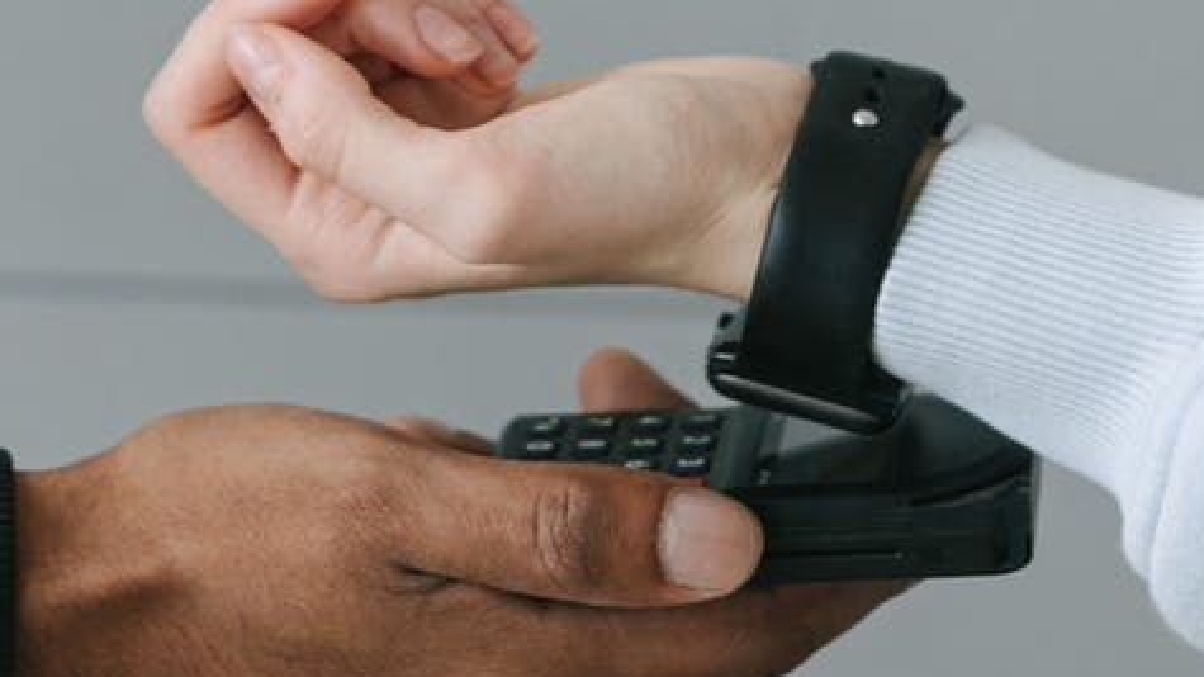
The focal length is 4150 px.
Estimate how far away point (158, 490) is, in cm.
95.2
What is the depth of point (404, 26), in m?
0.933
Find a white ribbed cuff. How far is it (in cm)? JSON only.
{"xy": [1053, 303], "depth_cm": 82.5}
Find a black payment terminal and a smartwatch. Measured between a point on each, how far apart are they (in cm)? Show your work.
Black payment terminal: pixel (825, 480), depth ≈ 89.3 cm
Smartwatch: pixel (832, 249), depth ≈ 84.3 cm
Gap in the image plane ≈ 5.1 cm
Depth gap = 89.3 - 84.3 = 5.0 cm
Distance = sqrt(gap in the image plane^2 + depth gap^2) = sqrt(5.1^2 + 5.0^2) = 7.1 cm
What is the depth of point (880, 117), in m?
0.855
